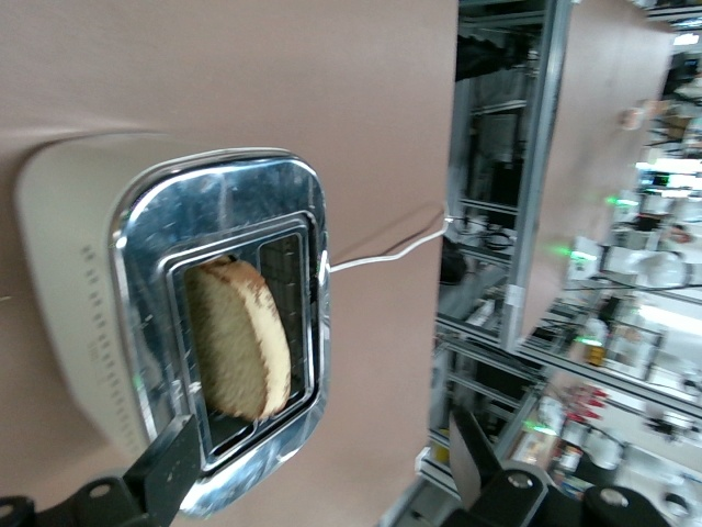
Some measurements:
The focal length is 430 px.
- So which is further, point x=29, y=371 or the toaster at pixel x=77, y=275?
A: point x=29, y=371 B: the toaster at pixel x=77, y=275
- A: point x=29, y=371
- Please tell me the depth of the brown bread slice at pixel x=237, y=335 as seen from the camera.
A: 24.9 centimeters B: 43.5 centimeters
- A: 24.9 centimeters
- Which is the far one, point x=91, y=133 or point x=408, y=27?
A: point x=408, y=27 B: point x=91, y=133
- A: point x=408, y=27
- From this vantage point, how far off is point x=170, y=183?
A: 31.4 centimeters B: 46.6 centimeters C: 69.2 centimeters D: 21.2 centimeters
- D: 21.2 centimeters
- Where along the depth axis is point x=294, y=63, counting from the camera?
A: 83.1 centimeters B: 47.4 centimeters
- B: 47.4 centimeters
